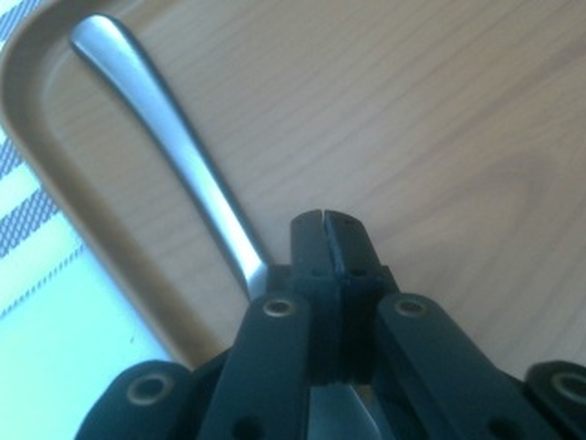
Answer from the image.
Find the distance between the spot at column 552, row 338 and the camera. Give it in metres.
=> 0.111
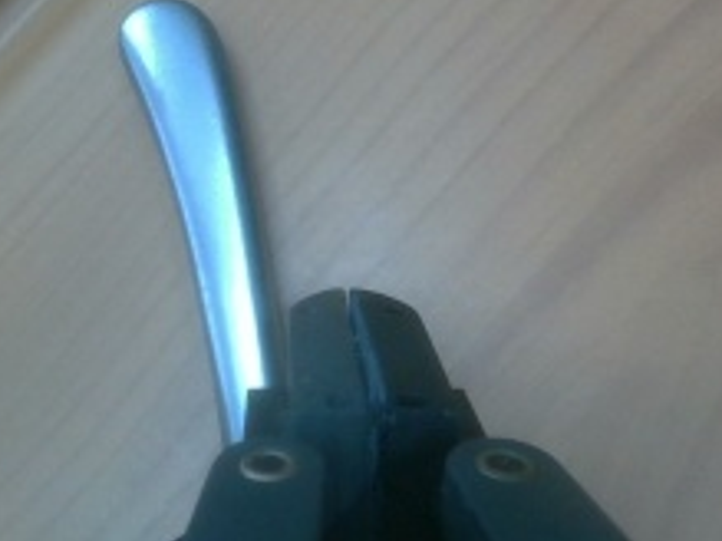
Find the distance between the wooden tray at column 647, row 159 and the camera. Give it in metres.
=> 0.127
